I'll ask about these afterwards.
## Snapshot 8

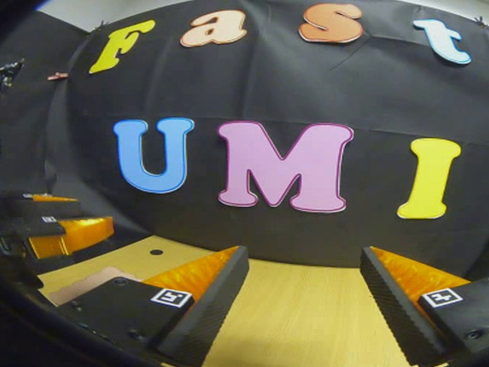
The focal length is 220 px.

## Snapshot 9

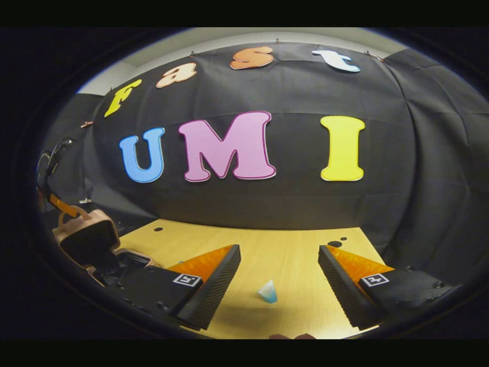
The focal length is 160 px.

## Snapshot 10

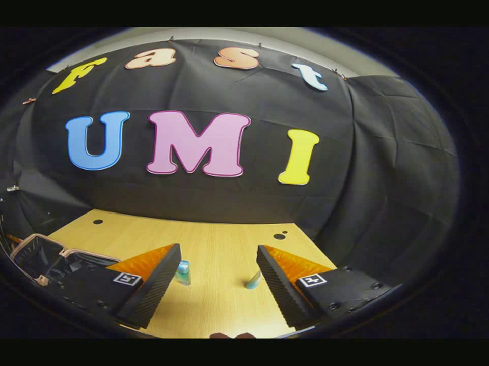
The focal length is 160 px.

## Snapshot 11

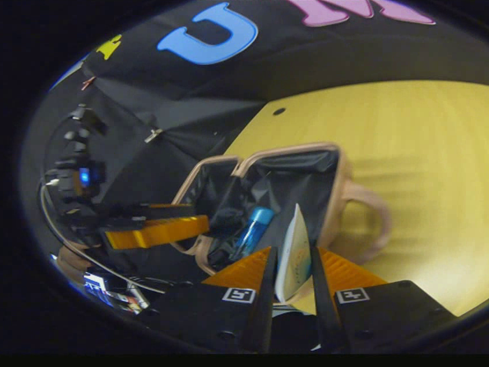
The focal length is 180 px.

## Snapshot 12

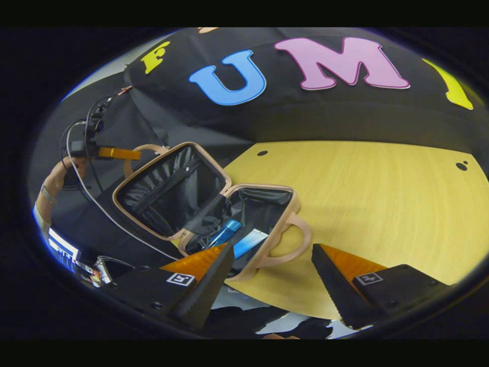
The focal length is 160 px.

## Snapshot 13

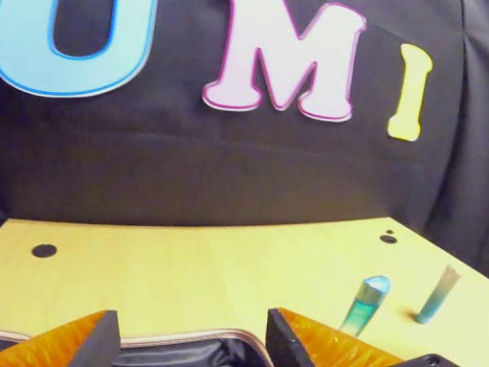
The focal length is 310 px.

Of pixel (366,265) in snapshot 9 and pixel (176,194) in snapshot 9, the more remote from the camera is pixel (176,194) in snapshot 9.
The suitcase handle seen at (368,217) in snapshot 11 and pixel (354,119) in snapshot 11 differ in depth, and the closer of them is the suitcase handle seen at (368,217) in snapshot 11.
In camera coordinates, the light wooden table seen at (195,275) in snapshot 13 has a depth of 54.1 cm.
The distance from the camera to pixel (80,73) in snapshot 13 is 44.8 cm.
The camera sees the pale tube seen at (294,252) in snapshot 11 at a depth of 11.0 cm.
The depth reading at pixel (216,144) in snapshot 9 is 56.2 cm.
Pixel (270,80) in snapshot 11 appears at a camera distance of 54.5 cm.
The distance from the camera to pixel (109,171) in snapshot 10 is 47.4 cm.
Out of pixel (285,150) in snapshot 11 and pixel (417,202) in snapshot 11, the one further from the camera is pixel (285,150) in snapshot 11.
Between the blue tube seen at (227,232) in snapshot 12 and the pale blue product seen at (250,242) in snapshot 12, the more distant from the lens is the blue tube.
